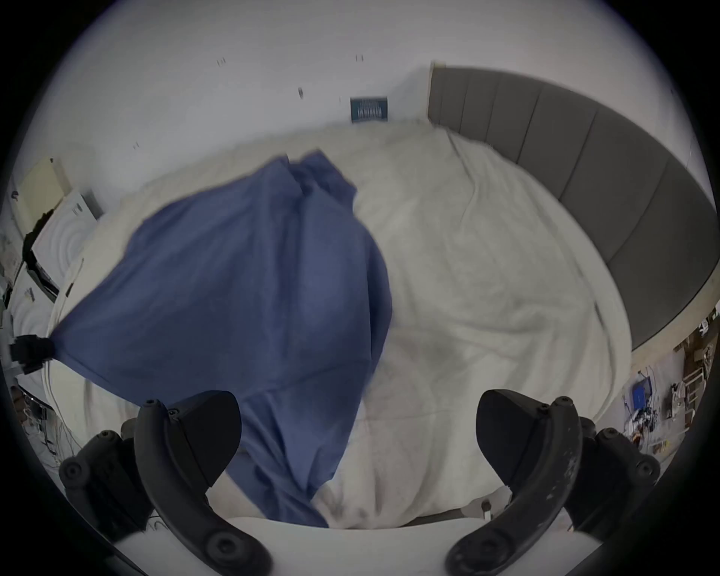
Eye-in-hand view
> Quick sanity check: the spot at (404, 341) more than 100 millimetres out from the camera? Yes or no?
Yes.
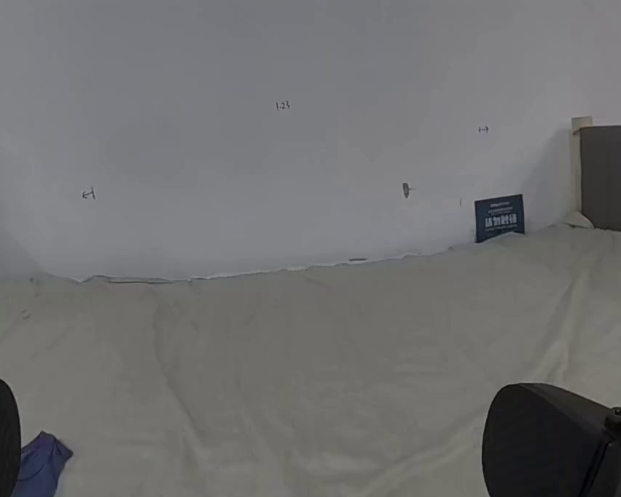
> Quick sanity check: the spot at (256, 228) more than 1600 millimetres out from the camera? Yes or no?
No.
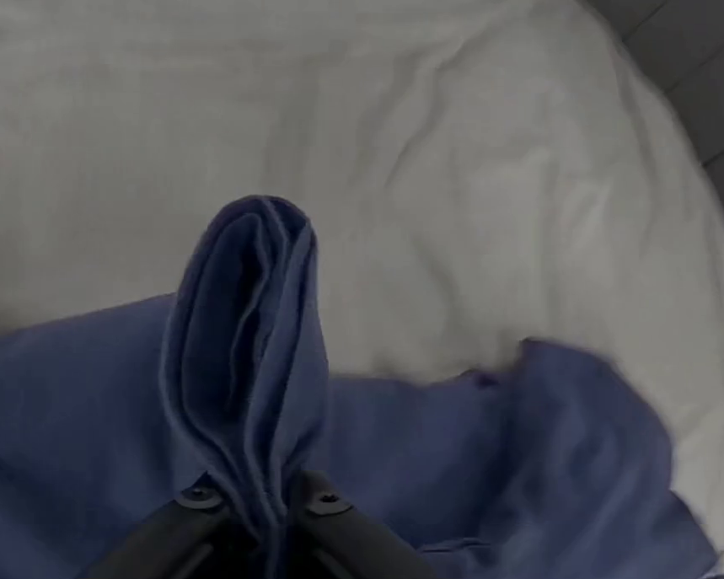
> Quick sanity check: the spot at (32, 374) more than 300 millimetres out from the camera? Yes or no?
No.
